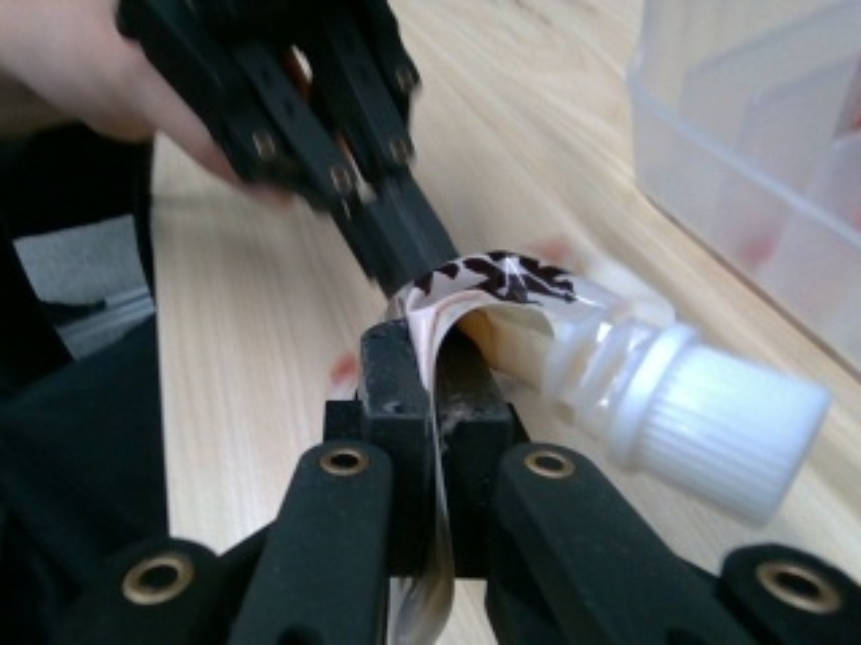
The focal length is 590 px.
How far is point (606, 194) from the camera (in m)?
0.25
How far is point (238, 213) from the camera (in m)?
0.31
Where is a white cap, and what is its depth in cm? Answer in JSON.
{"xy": [717, 420], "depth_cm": 8.2}
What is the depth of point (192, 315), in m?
0.27
